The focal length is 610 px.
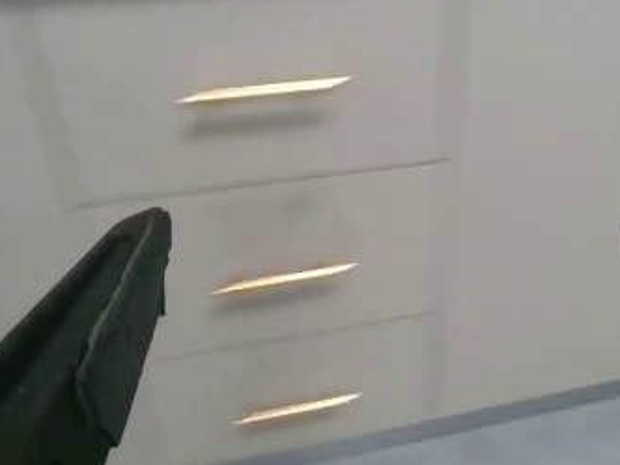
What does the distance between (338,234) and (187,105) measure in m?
0.232

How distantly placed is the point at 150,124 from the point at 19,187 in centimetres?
14.7

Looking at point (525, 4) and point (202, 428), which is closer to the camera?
point (525, 4)

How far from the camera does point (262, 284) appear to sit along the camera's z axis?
0.738 m

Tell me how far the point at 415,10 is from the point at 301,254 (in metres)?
0.304

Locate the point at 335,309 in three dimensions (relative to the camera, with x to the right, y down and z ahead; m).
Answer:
(0.034, 0.100, 0.793)

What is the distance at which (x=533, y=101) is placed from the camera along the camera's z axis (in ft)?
2.249

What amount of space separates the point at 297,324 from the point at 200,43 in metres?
0.371

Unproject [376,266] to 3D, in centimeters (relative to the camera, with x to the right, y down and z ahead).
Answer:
(8.5, 4.3, 77.0)

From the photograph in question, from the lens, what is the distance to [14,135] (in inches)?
23.89

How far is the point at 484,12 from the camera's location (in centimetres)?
61.6

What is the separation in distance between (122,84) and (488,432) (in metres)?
0.820

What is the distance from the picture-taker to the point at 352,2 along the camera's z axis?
1.930ft

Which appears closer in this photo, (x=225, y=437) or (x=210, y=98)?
(x=210, y=98)

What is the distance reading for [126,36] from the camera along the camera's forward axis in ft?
1.880

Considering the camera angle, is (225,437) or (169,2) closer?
(169,2)

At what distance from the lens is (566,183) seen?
75.9 cm

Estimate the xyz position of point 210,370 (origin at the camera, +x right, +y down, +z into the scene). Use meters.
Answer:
(-0.127, 0.180, 0.806)

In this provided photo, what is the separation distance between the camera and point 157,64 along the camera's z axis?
0.592 metres

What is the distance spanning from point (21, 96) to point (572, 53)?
0.564 m

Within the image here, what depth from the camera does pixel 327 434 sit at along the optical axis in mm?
924
